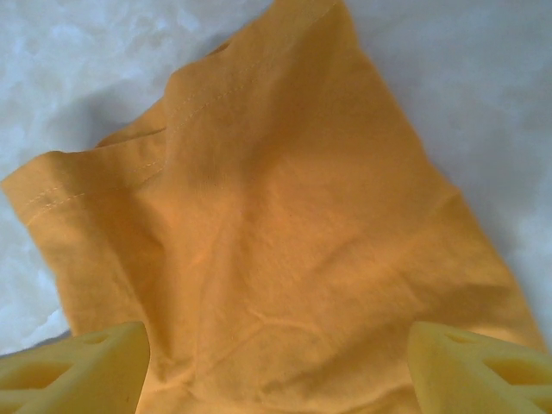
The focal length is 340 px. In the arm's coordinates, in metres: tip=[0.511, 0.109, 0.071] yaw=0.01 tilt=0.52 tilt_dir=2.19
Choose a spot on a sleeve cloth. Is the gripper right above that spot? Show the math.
Sleeve cloth: pixel (276, 216)
Going straight down, the gripper lands at: (315, 291)
Gap right in the image ≈ -0.016 m
Gap up in the image ≈ 0.031 m
Image right, in the arm's axes = (cos(yaw), sin(yaw)) = (cos(0.01), sin(0.01)) = (1.000, 0.010)
Image up, in the arm's axes = (-sin(yaw), cos(yaw)) = (-0.010, 1.000)
Move = gap right × image right + gap up × image up = -0.016 × (1.000, 0.010) + 0.031 × (-0.010, 1.000) = (-0.016, 0.031) m
New position = tip + move = (0.511, 0.109) + (-0.016, 0.031) = (0.495, 0.140) m
Distance to move = √((-0.016)² + 0.031²) = 0.035 m
Lined up (within 0.02 m)? 0.035 ≥ 0.02, so no
